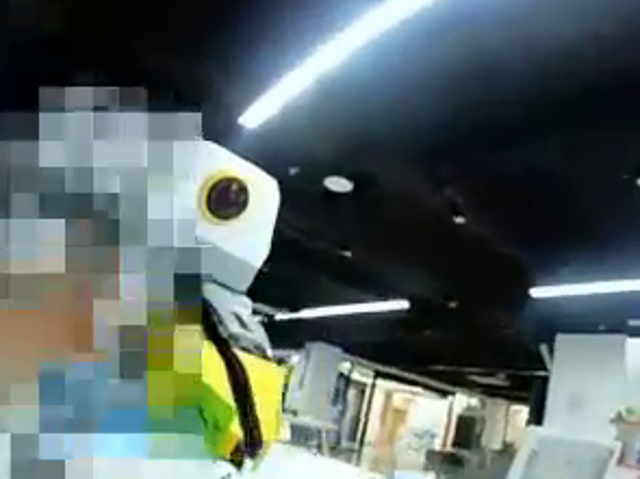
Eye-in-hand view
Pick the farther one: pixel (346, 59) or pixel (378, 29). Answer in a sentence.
Between pixel (378, 29) and pixel (346, 59), the one that lies farther from the camera is pixel (346, 59).
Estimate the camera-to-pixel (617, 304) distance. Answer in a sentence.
Pixel (617, 304) lies at roughly 399 cm from the camera.
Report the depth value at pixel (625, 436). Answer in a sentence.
In camera coordinates, pixel (625, 436) has a depth of 295 cm.
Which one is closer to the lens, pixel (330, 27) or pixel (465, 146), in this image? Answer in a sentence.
Of the two, pixel (330, 27) and pixel (465, 146), the one nearest the camera is pixel (330, 27).
